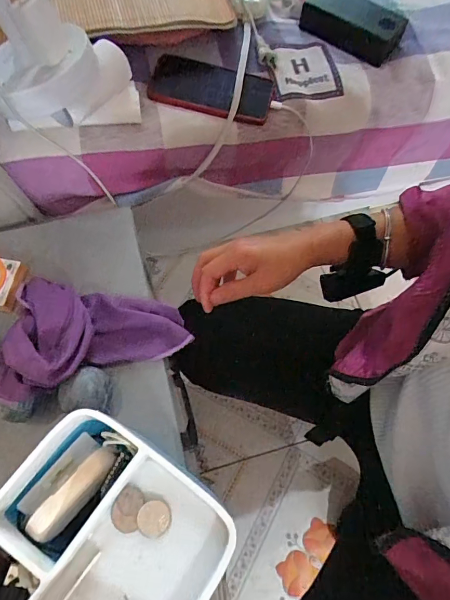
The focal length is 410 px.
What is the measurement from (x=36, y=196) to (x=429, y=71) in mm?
582

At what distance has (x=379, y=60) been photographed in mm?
646

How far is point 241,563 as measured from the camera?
74.8 centimetres

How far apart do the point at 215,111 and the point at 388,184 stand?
1.259ft

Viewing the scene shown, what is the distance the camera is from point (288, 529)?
0.771m

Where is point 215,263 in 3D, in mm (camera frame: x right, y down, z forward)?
(-10, -39, 443)

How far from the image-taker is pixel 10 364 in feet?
1.211

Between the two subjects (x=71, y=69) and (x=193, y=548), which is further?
(x=71, y=69)

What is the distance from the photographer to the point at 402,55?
1.929 ft

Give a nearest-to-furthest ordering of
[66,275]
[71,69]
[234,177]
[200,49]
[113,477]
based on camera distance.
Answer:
1. [113,477]
2. [71,69]
3. [66,275]
4. [200,49]
5. [234,177]

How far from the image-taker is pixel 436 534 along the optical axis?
29.3 cm

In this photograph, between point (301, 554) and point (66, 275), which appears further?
point (301, 554)

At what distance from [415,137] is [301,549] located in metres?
0.757

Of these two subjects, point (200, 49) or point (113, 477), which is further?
point (200, 49)

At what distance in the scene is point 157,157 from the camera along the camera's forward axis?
0.547 m

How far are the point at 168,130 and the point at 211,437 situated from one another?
0.583 meters

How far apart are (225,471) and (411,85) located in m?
0.738

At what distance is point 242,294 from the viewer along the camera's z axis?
1.445ft

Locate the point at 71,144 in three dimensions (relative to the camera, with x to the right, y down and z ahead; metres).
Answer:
(-0.193, -0.197, 0.516)

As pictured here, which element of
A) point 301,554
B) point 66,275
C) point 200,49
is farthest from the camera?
point 301,554

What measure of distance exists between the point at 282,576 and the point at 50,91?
0.835 m

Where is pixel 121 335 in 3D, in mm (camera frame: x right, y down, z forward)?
(-113, 38, 445)

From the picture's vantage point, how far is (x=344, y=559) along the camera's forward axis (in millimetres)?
541
